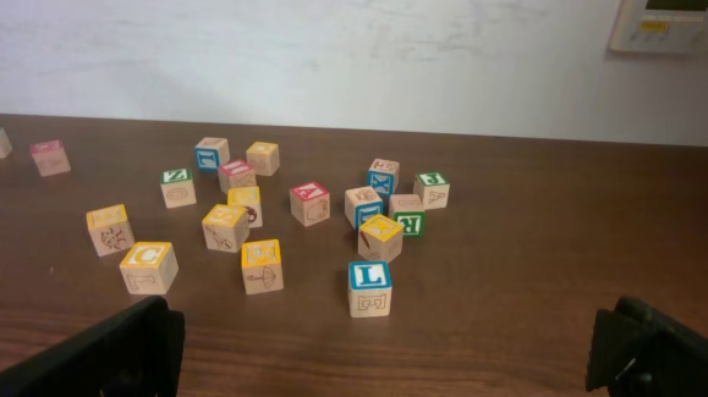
If the gripper were directly over the yellow block near x=261, y=254 but should be over the cube near x=368, y=274, which way should it shift to correct the error, right or left?
Answer: Right
Name the side of the cube near x=368, y=274 where the yellow block near x=261, y=254 is, left or right.
Answer: Left
